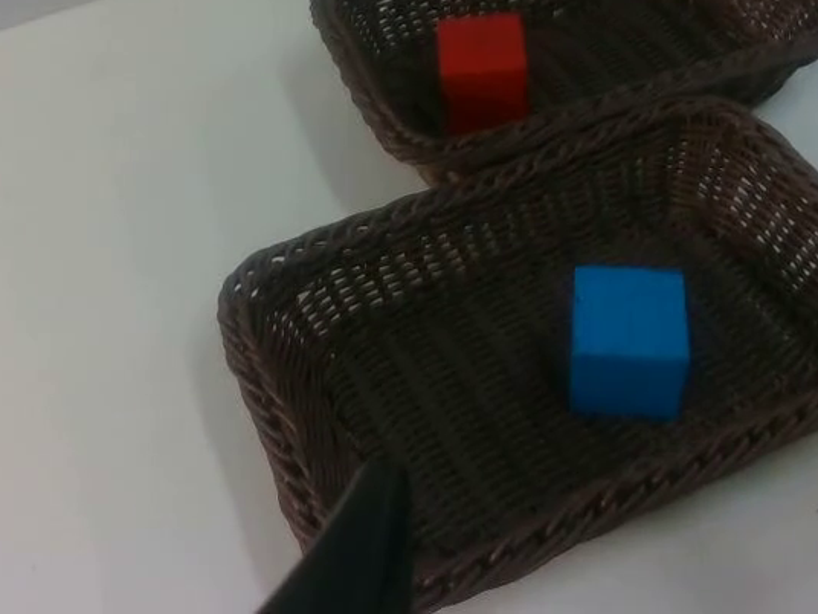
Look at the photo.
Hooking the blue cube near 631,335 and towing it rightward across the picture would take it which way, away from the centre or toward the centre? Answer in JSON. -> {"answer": "away from the centre"}
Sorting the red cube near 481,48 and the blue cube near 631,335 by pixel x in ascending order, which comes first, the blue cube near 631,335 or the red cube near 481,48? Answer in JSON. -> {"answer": "the red cube"}
